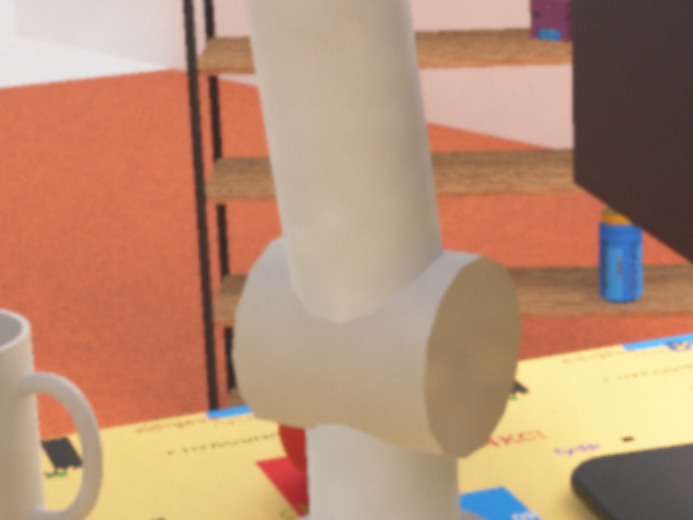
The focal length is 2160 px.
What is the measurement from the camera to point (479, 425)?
2.960 ft

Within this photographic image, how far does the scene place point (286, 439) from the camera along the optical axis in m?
1.09

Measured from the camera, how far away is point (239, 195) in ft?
9.82

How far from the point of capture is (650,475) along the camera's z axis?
106.9 centimetres

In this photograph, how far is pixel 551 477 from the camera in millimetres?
1097

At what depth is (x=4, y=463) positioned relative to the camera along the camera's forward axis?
98.3 centimetres

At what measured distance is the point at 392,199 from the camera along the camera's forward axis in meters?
0.85

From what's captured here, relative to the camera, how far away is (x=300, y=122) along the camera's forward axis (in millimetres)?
839

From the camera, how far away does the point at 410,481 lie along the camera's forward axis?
899 millimetres
